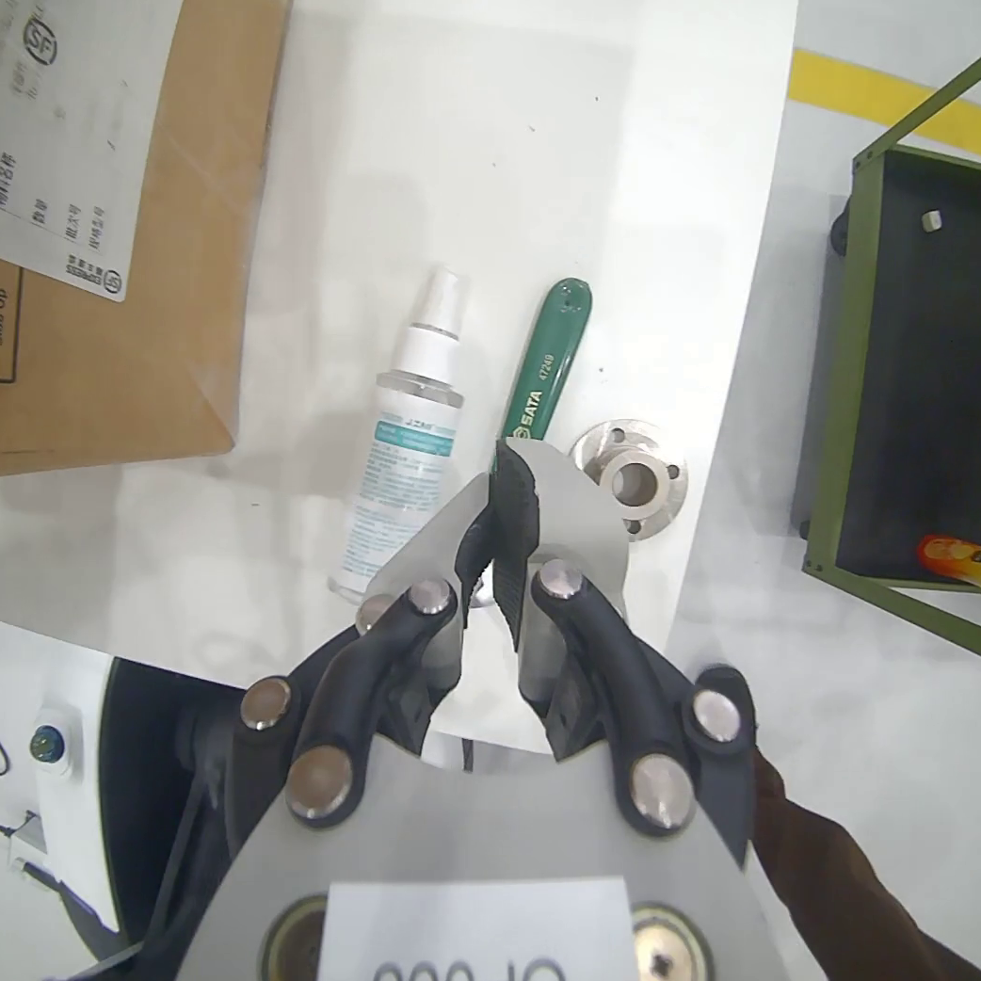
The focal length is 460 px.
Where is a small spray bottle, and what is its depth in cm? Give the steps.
Location: (398, 494)
Opposite edges: (372, 428), (451, 447)
Size in the image = √((451 - 372)² + (447 - 428)²) = 81 px
Physical size ≈ 3.2 cm
Depth = focal length × physical size / size in the image = 460 × 3.2 / 81 = 18.2 cm
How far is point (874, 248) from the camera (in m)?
0.614
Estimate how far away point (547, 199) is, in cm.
20.0
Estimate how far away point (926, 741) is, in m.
0.829
